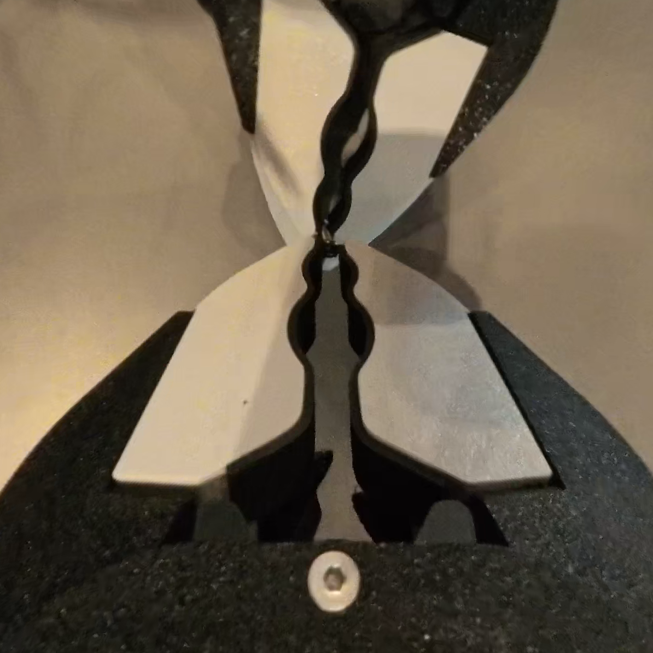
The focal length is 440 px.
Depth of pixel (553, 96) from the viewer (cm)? around 19.6 centimetres
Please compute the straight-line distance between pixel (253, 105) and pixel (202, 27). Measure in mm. around 74 millimetres
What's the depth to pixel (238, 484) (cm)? around 6.7 centimetres
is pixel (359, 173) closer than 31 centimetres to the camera yes
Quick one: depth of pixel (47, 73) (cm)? around 15.7 centimetres
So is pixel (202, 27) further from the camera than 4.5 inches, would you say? yes
